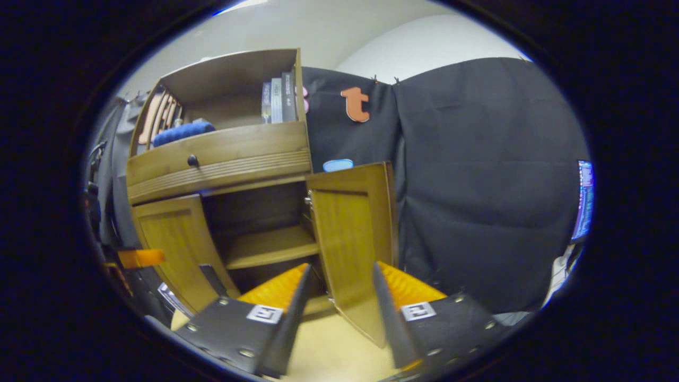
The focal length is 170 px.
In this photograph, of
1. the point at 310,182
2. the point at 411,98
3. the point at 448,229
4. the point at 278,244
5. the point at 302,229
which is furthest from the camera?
the point at 411,98

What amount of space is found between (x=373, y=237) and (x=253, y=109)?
0.85 m

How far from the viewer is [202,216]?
29.6 cm

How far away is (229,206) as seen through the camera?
24.99 inches

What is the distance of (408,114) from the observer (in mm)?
996

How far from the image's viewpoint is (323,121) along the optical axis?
912mm

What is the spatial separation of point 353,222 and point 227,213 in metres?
0.64

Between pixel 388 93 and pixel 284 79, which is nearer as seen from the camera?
pixel 284 79

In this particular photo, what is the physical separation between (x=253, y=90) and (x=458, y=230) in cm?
132.6

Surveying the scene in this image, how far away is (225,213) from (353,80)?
1.30 meters

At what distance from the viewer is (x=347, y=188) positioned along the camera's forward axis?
231 mm

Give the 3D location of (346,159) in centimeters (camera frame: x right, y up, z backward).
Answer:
(3.8, 23.0, -96.1)

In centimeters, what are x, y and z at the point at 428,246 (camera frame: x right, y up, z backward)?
(55.2, -36.9, -92.3)

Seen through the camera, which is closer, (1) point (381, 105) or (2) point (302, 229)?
(2) point (302, 229)

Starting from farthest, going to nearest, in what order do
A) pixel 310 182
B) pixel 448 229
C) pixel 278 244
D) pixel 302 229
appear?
pixel 448 229 > pixel 302 229 > pixel 278 244 > pixel 310 182

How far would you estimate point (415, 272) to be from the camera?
41.32 inches

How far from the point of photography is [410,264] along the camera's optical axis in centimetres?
109.8

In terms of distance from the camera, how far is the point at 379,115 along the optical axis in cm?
106.0

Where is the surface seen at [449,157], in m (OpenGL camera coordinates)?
(0.577, 0.224, -0.749)

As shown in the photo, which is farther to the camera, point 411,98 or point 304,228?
point 411,98

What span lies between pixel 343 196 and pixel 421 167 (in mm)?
856

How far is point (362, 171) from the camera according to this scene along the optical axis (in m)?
0.19

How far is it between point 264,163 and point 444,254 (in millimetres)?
1004
